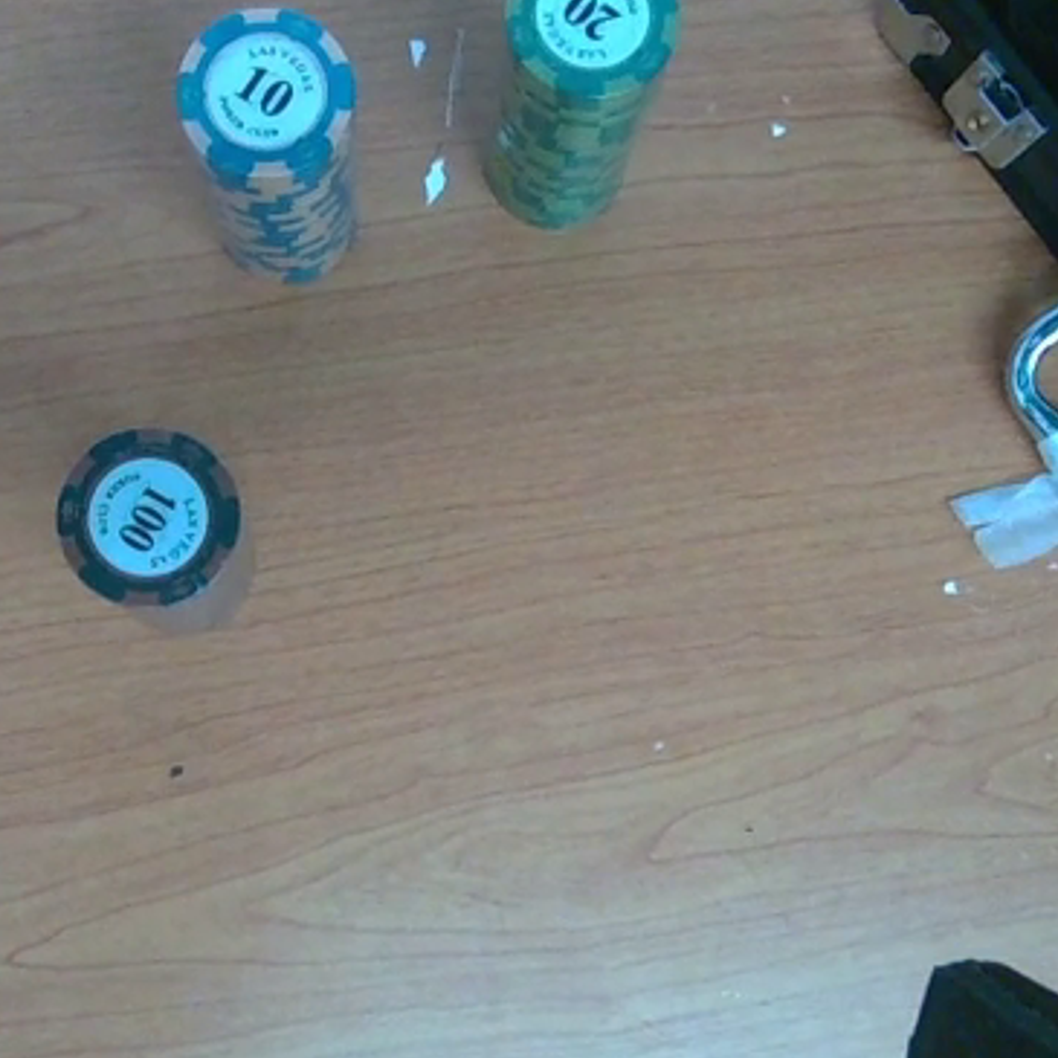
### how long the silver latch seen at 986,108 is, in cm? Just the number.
2.6

